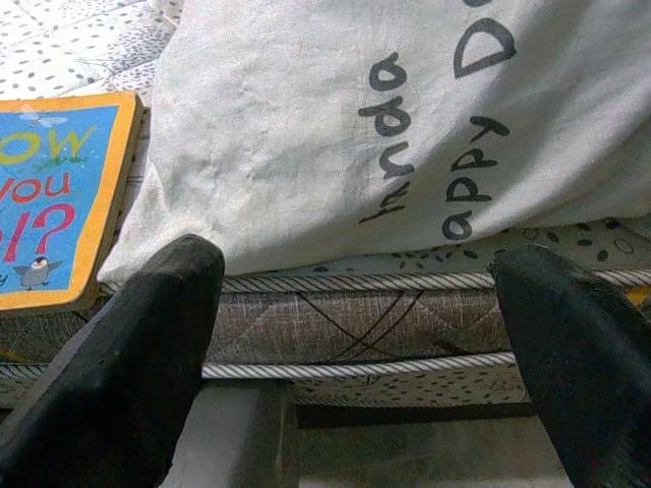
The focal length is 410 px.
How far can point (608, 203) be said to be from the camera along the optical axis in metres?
0.199

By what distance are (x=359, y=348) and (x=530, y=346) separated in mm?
183

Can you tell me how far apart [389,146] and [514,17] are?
67 millimetres

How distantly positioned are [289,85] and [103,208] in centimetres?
16.2

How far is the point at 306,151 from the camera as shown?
0.631 ft

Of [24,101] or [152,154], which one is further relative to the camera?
[24,101]

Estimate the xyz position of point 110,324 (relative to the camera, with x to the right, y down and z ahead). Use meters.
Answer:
(-0.033, 0.013, 0.062)

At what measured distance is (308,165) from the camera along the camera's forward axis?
7.61 inches

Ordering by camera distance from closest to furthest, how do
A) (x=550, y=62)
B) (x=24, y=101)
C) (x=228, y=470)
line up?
(x=550, y=62)
(x=228, y=470)
(x=24, y=101)

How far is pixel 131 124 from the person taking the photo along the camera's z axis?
323 mm

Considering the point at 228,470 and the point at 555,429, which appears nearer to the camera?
the point at 555,429

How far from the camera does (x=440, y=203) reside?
20.6 cm

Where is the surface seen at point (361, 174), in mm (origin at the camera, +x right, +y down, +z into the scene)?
(16, -30, 189)

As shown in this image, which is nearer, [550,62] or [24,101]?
[550,62]

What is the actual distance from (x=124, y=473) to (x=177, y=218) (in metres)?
0.186

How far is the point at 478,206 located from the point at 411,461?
19.59 inches

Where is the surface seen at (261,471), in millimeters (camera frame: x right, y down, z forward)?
(-40, 144, 257)

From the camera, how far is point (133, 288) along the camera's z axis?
0.069 metres

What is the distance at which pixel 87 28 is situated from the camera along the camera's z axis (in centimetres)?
42.6

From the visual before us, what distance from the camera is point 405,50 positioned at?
0.570 feet

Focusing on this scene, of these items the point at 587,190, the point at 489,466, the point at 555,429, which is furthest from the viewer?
the point at 489,466

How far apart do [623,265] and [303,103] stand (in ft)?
0.668

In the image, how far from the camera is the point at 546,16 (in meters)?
0.153
